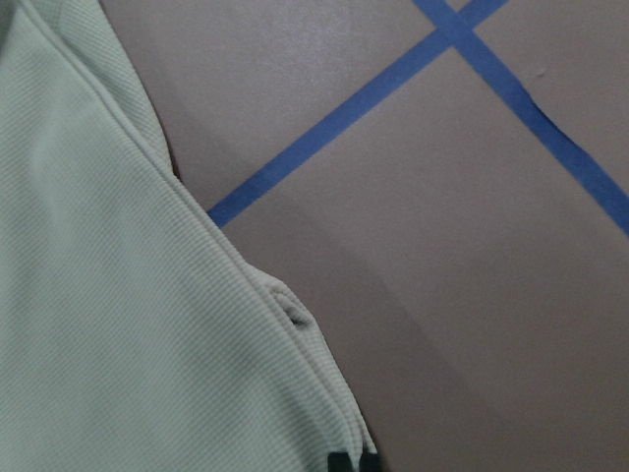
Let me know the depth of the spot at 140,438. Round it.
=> From the viewpoint of this photo, the spot at 140,438 is 0.18 m away.
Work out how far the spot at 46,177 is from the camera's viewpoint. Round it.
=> Relative to the camera, the spot at 46,177 sits at a depth of 0.20 m.
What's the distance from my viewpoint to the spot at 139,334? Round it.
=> The distance from the camera to the spot at 139,334 is 0.19 m.
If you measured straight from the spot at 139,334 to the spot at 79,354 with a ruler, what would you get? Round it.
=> The spot at 139,334 and the spot at 79,354 are 0.03 m apart.
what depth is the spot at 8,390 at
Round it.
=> The camera sees the spot at 8,390 at a depth of 0.20 m.
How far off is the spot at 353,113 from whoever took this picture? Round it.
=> In this image, the depth of the spot at 353,113 is roughly 0.19 m.
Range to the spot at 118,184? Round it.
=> Seen from the camera, the spot at 118,184 lies at a depth of 0.19 m.
